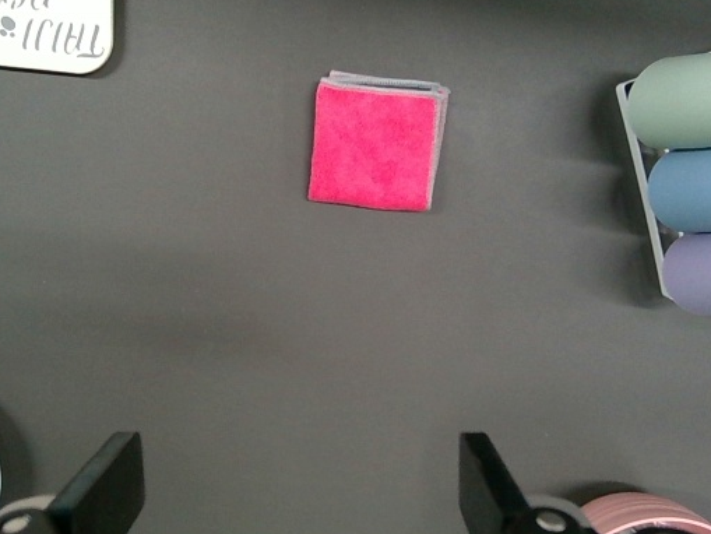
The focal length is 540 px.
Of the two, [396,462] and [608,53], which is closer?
[608,53]

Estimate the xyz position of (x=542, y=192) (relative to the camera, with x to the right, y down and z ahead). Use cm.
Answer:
(18.4, -7.4, 54.2)

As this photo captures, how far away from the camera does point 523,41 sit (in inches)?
20.10

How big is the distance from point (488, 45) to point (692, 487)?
1.729ft

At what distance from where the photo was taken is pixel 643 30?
1.674 feet

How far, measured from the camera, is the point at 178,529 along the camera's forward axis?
62.2 cm

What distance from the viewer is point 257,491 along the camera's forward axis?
61.2 cm

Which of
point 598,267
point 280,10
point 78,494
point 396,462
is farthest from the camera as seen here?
point 396,462

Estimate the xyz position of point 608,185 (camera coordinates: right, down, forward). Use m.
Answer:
(0.248, -0.081, 0.542)

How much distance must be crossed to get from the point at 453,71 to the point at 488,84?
36 mm

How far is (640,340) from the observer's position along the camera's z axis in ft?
1.898

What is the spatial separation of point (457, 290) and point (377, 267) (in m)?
0.085

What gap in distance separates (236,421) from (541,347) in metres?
0.338

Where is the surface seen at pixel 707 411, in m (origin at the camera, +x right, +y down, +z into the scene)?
(0.378, 0.155, 0.598)

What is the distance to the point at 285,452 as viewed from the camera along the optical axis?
0.602 m

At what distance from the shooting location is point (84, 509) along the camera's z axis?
11.4 centimetres

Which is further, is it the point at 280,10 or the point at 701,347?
the point at 701,347

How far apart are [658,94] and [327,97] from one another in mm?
276

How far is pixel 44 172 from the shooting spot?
1.742 feet

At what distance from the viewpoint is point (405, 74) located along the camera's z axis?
515 millimetres

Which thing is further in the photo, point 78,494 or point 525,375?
point 525,375

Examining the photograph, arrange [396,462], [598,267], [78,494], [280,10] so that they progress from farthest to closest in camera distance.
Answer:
[396,462]
[598,267]
[280,10]
[78,494]

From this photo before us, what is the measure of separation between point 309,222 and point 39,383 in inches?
13.92
